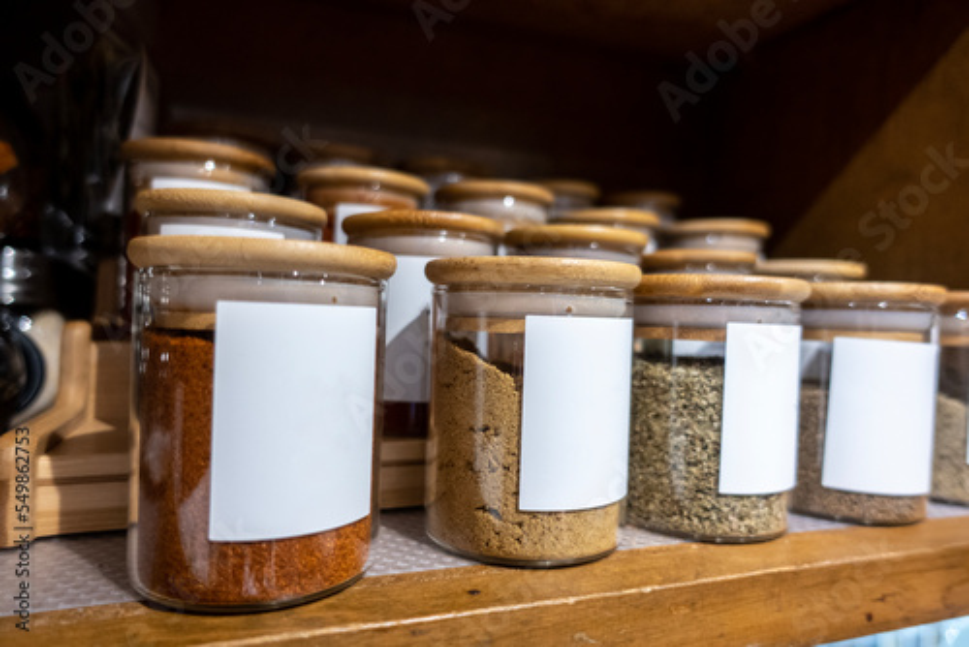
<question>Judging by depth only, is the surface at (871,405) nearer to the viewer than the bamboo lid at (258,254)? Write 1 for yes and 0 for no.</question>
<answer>0</answer>
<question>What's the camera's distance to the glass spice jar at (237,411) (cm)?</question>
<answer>25.6 cm</answer>
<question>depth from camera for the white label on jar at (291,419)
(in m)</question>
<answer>0.262 m</answer>
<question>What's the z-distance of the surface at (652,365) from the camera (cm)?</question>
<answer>33.9 cm</answer>
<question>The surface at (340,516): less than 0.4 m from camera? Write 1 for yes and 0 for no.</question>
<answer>1</answer>
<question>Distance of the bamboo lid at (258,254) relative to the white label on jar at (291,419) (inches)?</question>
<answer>1.7 in</answer>
